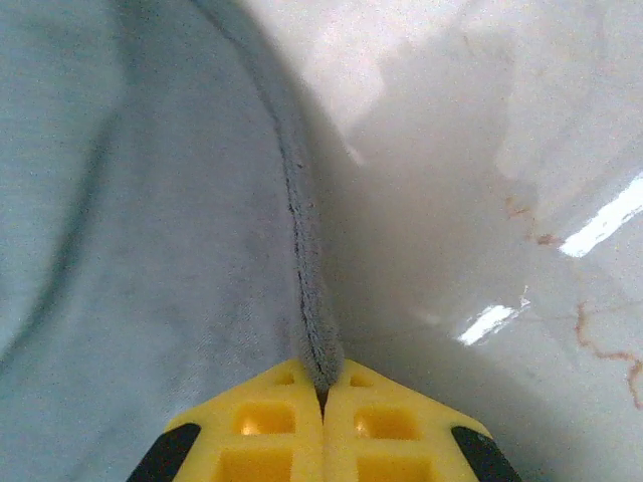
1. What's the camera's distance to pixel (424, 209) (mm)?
99 millimetres from the camera.
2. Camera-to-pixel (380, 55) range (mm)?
90 millimetres, roughly.
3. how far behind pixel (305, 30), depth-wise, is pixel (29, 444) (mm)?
Around 90 millimetres, I think.
